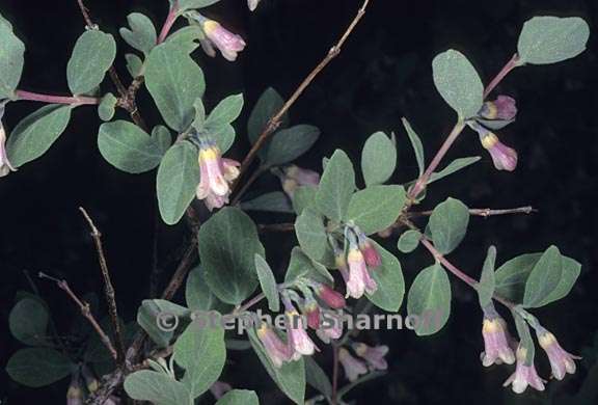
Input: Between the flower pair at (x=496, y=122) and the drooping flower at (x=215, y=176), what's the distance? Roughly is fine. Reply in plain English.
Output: It's about 8 centimetres.
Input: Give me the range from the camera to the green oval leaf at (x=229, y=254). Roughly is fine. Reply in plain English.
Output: 33 centimetres.
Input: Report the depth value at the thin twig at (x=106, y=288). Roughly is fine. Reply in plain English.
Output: The depth is 33 centimetres.
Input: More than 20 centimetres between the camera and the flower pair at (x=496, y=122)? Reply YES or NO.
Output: YES
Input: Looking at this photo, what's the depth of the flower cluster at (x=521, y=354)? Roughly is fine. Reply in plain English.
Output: I'd estimate 33 centimetres.
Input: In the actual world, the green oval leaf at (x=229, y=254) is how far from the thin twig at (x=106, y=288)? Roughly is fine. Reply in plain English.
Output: 3 centimetres
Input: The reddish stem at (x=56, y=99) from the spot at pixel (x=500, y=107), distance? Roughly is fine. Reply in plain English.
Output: The distance is about 11 centimetres.
